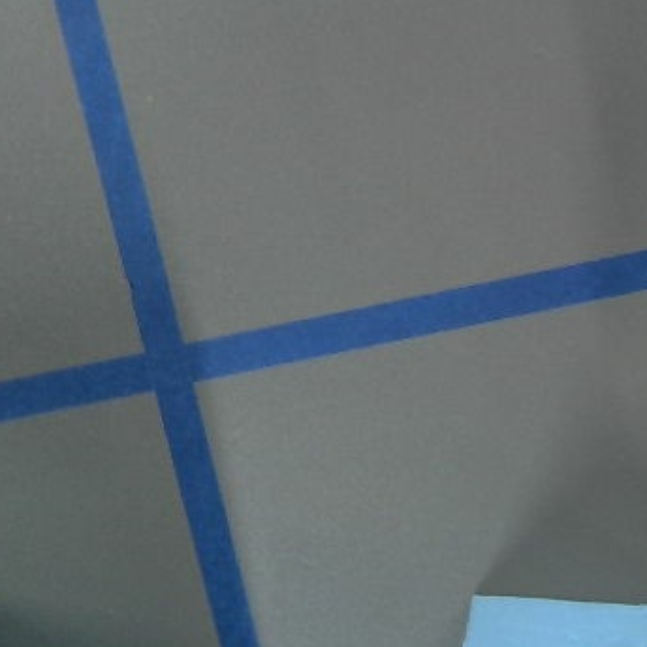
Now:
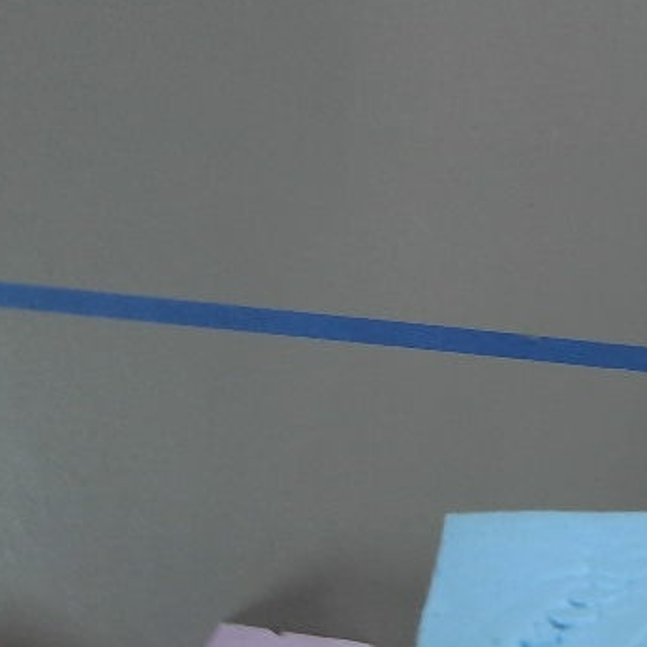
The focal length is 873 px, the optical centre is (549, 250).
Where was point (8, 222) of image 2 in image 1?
[406, 202]
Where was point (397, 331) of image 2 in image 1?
out of view
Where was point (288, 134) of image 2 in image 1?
out of view
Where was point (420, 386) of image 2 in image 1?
out of view
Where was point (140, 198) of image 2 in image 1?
[590, 104]
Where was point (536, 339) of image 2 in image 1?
out of view
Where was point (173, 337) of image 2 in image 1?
out of view
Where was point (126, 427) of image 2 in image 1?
out of view
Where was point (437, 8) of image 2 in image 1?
out of view
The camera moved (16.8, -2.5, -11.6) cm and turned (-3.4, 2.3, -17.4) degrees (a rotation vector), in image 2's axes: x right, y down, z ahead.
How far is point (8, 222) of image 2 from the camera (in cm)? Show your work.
Same point in image 1: (406, 202)
Lens distortion: small
Corrected for the turn = (406, 202) rotated by (3.4, -2.3, 17.4) degrees = (398, 104)
Shift in x = 398 − 8 = 390 px
Pixels from centre = 398 − 549 = -151 px
Depth = (focal length × move right − pixels from centre × move ahead) ÷ shift = (873 × 16.8 − (-151) × (-11.6)) ÷ 390 = (14666.4 − 1751.6) ÷ 390 = 12914.8 ÷ 390 = 33.1 cm
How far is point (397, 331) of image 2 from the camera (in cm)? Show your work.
Same point in image 1: out of view, so can't triangulate
Depth by eye ≈ 33.8 cm
